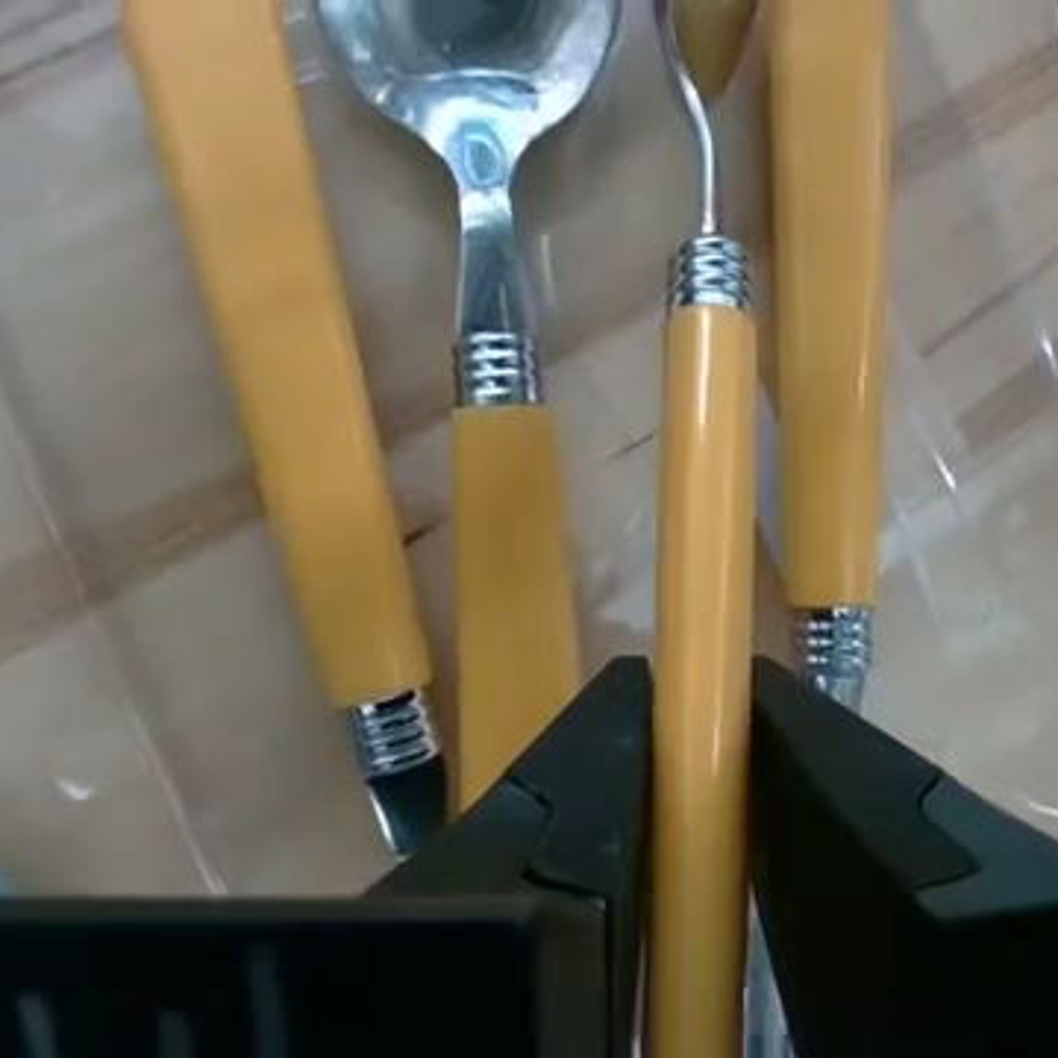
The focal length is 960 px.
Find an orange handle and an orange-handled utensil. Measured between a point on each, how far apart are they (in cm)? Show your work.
Orange handle: at (307, 392), depth ≈ 11.6 cm
Orange-handled utensil: at (830, 107), depth ≈ 12.5 cm
Difference across the image ≈ 7.7 cm
Depth difference = 12.5 − 11.6 = 0.9 cm
Straight-line distance = √(difference across the image² + depth difference²) = √(7.7² + 0.9²) = 7.8 cm
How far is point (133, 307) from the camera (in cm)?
11.8
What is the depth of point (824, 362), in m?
0.125
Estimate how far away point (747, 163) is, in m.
0.136
